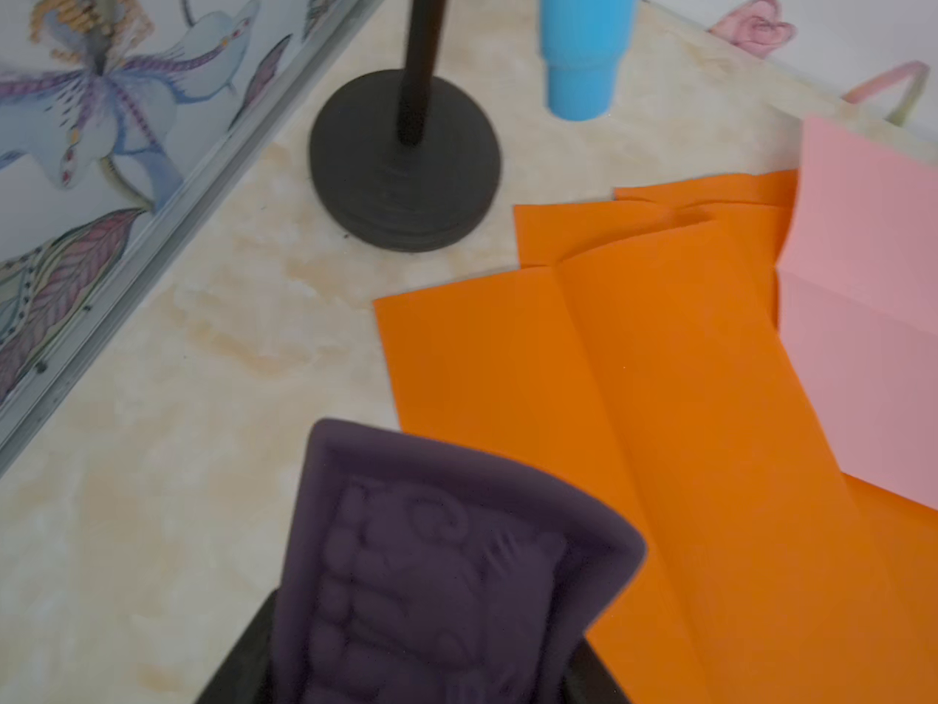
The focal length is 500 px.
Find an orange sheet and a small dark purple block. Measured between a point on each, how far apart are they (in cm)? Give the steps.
Orange sheet: at (792, 642), depth ≈ 22.0 cm
Small dark purple block: at (457, 565), depth ≈ 7.2 cm
Offset in the image plane ≈ 18.8 cm
Depth offset = 22.0 − 7.2 = 14.8 cm
Straight-line distance = √(offset in the image plane² + depth offset²) = √(18.8² + 14.8²) = 23.9 cm
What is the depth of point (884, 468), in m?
0.250
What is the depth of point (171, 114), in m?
0.292
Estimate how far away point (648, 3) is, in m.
0.369
